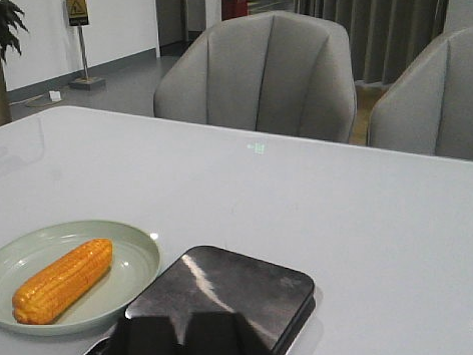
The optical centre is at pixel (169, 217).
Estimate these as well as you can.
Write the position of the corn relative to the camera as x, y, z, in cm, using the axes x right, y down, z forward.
(-11.0, 6.9, 47.0)
